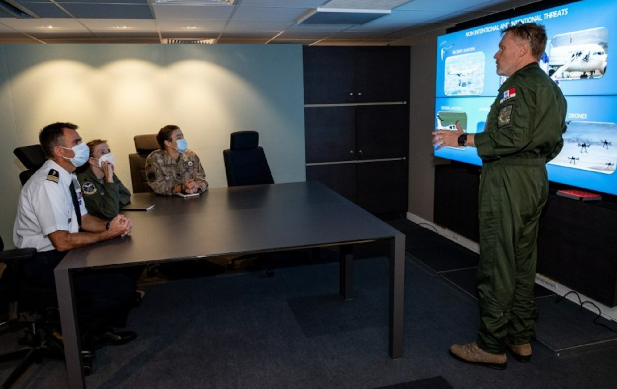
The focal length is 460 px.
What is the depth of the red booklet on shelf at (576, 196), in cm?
331.1
